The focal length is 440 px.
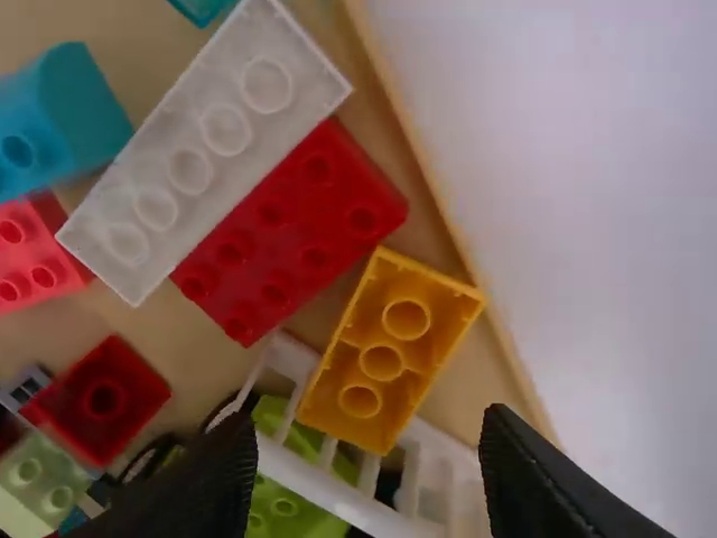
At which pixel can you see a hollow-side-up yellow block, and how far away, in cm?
(387, 342), 12.8 cm

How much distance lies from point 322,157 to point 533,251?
0.239 feet

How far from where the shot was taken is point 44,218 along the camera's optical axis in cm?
13.9

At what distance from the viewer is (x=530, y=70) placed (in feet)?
0.383

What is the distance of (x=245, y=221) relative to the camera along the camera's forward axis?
121mm

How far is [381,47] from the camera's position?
0.119 metres

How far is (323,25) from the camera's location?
0.380 ft

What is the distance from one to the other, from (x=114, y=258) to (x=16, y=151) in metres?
0.037

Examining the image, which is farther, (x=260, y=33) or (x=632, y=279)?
(x=632, y=279)

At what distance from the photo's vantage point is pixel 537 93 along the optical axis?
0.119m

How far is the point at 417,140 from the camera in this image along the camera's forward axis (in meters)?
0.127

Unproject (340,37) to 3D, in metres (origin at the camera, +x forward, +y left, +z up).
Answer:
(0.117, 0.008, 0.063)

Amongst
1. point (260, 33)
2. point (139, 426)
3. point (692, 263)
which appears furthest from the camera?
point (139, 426)

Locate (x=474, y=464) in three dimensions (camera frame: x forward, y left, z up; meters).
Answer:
(0.167, -0.041, -0.074)

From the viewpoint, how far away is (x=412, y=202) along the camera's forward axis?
13.3cm

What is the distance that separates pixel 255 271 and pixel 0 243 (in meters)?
0.091

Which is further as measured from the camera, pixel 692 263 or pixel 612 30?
pixel 692 263

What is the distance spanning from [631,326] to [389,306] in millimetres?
84
